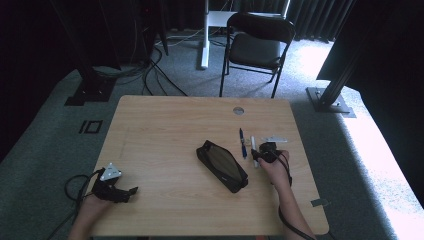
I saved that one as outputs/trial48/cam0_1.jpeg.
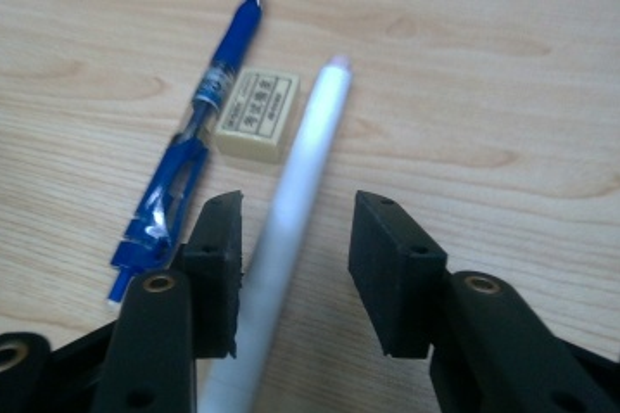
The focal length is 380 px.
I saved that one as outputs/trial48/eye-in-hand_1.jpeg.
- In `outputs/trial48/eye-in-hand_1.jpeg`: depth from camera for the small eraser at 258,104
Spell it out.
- five inches
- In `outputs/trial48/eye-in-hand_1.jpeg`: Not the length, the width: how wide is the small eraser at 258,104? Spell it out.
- one inch
